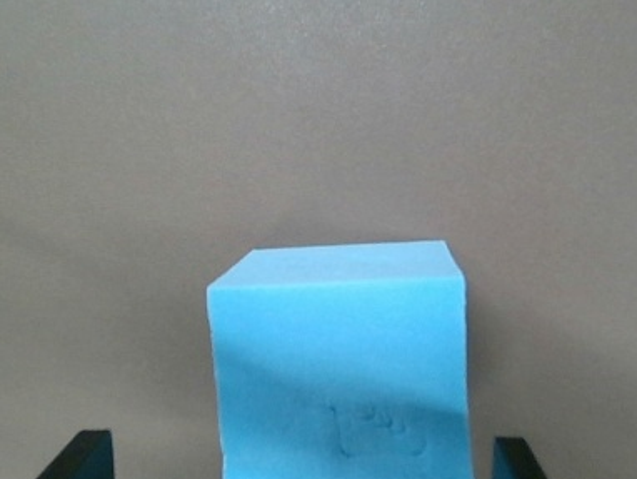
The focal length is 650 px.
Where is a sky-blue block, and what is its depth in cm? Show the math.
Pixel: (337, 339)
Edge pixels: (216, 392), (466, 379)
Span in pixels = sqrt((466 - 216)**2 + (392 - 379)**2) = 250 px
True span ~ 5.7 cm
Distance = focal length * true span / span in pixels = 650 * 5.7 / 250 = 14.8 cm
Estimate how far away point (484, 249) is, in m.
0.20
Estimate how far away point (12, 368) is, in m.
0.21
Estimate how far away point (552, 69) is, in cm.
19.7
